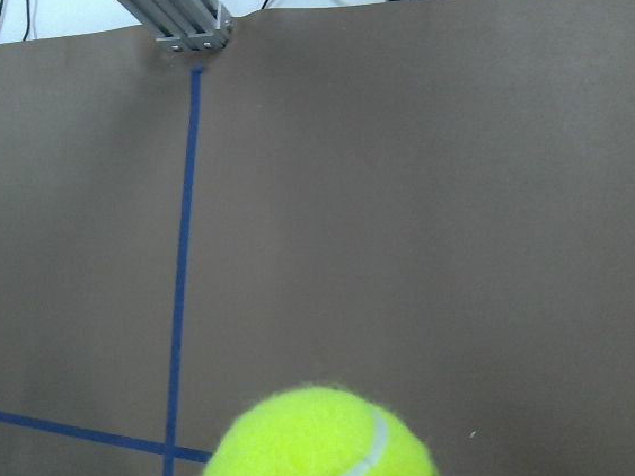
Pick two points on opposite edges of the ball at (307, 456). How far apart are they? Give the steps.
True span: about 5.5 cm
Endpoints: (212, 456), (429, 456)
Apparent span = 429 - 212 = 217 px
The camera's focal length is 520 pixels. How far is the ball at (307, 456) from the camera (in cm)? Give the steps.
Depth = focal length * true span / apparent span = 520 * 5.5 / 217 = 13.2 cm
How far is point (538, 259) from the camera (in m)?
0.382
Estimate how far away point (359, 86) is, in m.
0.441
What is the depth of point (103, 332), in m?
0.496
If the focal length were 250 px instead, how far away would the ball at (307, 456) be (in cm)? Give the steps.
Depth = focal length * true span / apparent span = 250 * 5.5 / 217 = 6.3 cm
